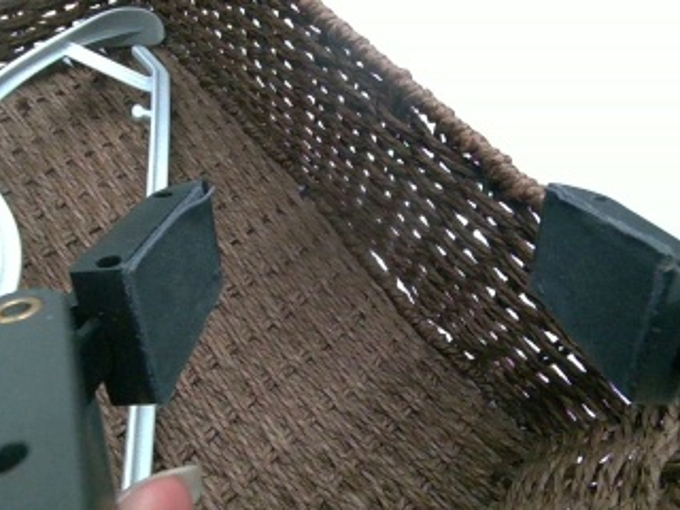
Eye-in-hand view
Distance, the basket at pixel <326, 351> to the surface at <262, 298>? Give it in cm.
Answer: 4.4 cm
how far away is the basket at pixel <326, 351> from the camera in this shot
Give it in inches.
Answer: 9.2 in
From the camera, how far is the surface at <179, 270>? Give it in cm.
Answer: 9.1 cm
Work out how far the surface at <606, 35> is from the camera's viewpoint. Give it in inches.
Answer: 17.1 in
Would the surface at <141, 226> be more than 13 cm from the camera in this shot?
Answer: No
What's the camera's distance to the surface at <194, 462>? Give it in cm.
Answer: 19.9 cm
